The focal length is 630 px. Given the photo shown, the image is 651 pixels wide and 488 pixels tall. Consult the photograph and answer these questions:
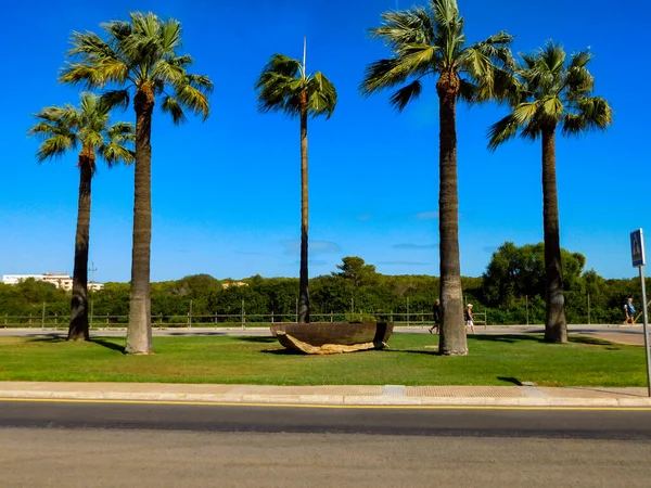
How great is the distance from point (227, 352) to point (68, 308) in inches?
1155

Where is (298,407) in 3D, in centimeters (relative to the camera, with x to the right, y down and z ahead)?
(-44, 267, 1026)

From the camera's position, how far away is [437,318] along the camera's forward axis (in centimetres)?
2836

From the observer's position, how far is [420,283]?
5650 cm

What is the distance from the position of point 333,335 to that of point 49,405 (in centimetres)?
971

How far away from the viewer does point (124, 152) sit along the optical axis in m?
26.7

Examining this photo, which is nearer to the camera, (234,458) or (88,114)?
(234,458)

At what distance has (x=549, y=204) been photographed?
875 inches

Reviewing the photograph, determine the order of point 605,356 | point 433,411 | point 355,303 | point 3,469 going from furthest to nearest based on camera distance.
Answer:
point 355,303, point 605,356, point 433,411, point 3,469

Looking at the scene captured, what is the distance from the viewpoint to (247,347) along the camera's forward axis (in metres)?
21.8

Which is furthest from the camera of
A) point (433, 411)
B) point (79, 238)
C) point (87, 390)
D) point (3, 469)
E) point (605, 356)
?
point (79, 238)

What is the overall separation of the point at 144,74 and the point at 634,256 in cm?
1527

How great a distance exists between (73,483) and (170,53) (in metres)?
16.7

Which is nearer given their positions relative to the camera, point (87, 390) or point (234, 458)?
point (234, 458)

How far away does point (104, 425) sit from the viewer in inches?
340

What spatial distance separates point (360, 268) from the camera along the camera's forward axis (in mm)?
65812

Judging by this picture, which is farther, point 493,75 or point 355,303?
point 355,303

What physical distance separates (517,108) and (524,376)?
36.8 feet

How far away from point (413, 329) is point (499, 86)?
66.2 feet

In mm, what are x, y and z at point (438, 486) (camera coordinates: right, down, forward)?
(1026, 2195, 5668)

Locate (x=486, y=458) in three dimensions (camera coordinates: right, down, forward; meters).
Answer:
(1.72, 2.29, 6.70)

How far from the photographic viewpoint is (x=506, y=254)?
1870 inches

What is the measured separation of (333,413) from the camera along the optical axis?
959cm
